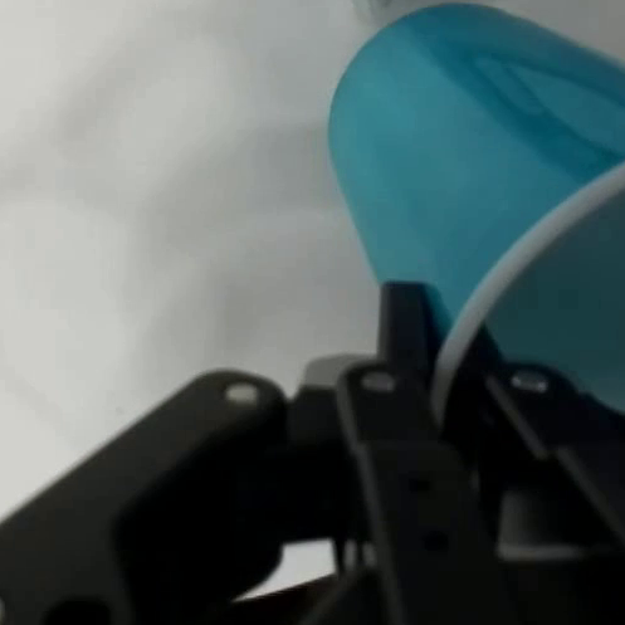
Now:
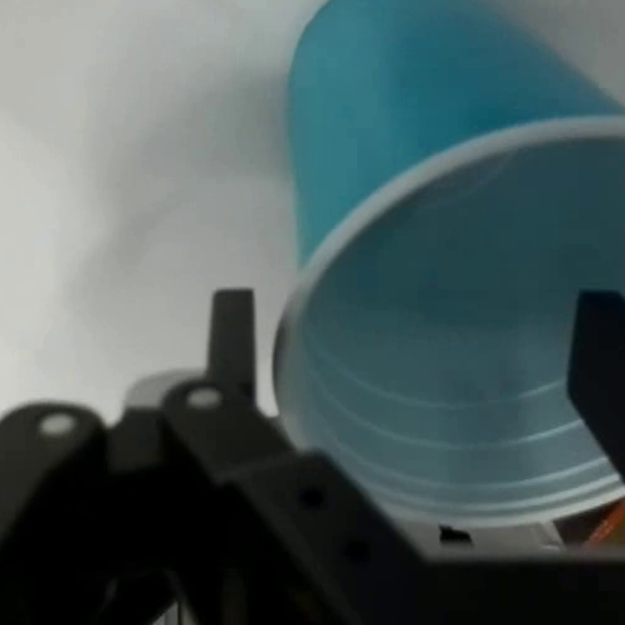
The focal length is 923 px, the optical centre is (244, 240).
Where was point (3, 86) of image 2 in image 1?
[131, 316]
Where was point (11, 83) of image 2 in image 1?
[137, 313]
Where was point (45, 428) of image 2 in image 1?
on the gripper
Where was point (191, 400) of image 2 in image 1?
on the gripper
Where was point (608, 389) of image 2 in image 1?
on the gripper
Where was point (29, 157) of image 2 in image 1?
[158, 366]
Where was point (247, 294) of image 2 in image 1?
on the gripper
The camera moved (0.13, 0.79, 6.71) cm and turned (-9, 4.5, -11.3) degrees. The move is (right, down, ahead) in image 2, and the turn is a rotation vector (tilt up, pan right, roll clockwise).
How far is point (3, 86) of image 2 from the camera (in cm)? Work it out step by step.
Match in image 1: (131, 316)
Lens distortion: small
With the camera's turn undone = (131, 316) rotated by (9, -4.5, 11.3) degrees = (58, 140)
Parallax in x = 58 − 3 = 55 px
Pixels from centre = 58 − 244 = -186 px
Depth = (focal length × move right − pixels from centre × move ahead) / parallax = (923 × 0.13 − (-186) × 6.71) / 55 = (119.99 − (-1248.06)) / 55 = 1368.05 / 55 = 24.9 cm
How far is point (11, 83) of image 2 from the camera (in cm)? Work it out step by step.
Match in image 1: (137, 313)
Lens distortion: small
With the camera's turn undone = (137, 313) rotated by (9, -4.5, 11.3) degrees = (65, 139)
Parallax in y = 139 − 83 = 56 px
Pixels from centre = 139 − 240 = -101 px
Depth = (focal length × move down − pixels from centre × move ahead) / parallax = (923 × 0.79 − (-101) × 6.71) / 56 = (729.17 − (-677.71)) / 56 = 1406.88 / 56 = 25.1 cm
